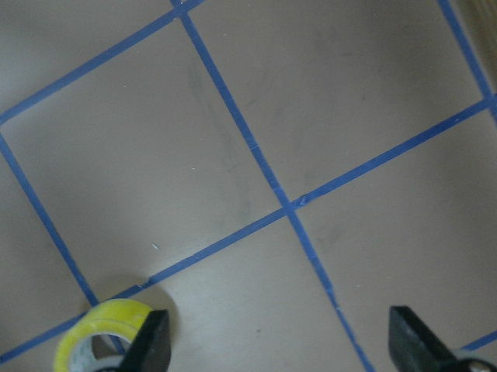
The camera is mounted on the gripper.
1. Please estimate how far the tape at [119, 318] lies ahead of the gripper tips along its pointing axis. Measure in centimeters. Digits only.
19.6
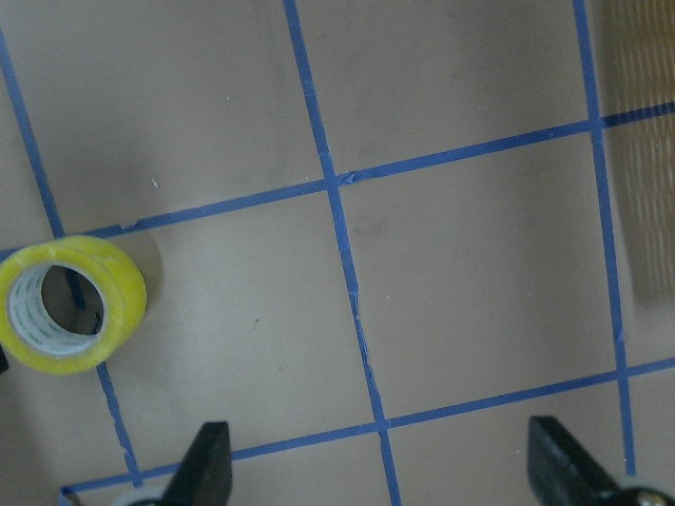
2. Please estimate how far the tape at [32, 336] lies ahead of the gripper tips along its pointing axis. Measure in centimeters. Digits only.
24.5
